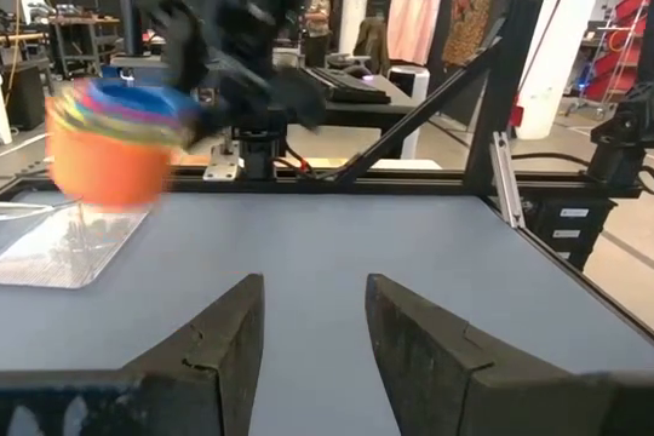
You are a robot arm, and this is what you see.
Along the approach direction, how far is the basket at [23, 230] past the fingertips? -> Roughly 0.226 meters ahead of the tips.
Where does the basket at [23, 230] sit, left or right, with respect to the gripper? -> left
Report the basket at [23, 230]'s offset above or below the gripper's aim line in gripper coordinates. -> Shift 0.070 meters down.
